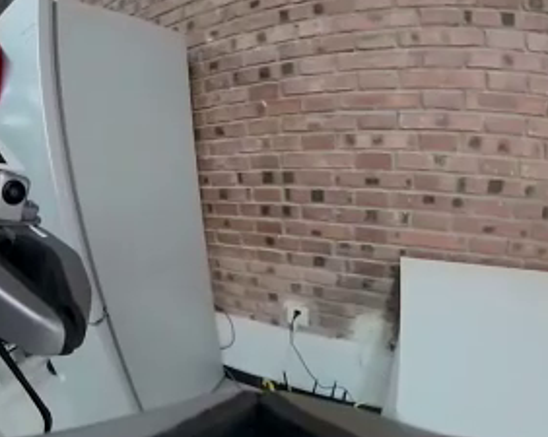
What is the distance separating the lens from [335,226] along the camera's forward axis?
1.001m

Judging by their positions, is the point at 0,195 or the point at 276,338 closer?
the point at 0,195

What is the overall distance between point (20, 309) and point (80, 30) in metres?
0.794

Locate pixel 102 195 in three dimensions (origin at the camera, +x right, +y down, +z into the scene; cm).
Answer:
(-45.4, -6.8, 70.9)

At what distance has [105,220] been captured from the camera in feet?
2.368

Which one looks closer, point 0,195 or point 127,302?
point 0,195

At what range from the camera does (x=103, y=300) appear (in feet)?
2.350

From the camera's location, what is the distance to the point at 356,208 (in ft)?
3.142

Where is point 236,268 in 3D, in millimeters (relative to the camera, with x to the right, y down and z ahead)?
(-160, 213, 1218)

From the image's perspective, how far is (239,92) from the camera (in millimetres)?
1017

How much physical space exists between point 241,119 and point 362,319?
863mm

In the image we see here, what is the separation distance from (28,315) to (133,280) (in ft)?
2.549

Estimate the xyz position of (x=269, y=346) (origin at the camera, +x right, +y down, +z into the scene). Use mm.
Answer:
(-18, 566, 1220)

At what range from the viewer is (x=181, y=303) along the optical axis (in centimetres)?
103.8

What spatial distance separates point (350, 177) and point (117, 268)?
2.516ft

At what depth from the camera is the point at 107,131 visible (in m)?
0.711

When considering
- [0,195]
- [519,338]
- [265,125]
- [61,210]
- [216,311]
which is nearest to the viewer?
[0,195]

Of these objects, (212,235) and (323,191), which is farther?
(212,235)

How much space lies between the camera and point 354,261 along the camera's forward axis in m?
1.004

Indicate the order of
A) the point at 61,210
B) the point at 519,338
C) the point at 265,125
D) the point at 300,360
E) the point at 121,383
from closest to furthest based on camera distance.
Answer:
the point at 519,338, the point at 61,210, the point at 121,383, the point at 265,125, the point at 300,360

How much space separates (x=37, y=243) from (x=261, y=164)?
0.919m

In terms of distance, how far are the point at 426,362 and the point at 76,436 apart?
533 millimetres

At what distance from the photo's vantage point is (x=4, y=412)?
948 mm
